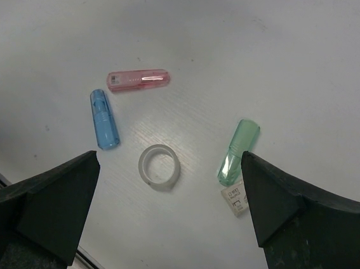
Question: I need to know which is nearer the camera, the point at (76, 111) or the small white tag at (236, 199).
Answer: The small white tag at (236, 199)

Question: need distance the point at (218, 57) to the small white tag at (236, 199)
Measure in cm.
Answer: 19.2 cm

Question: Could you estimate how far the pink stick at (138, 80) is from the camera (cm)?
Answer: 33.6 cm

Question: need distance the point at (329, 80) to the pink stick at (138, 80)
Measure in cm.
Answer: 25.5 cm

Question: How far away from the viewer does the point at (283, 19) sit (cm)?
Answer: 35.6 cm

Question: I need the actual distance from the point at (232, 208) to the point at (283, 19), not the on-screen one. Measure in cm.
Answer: 27.8 cm

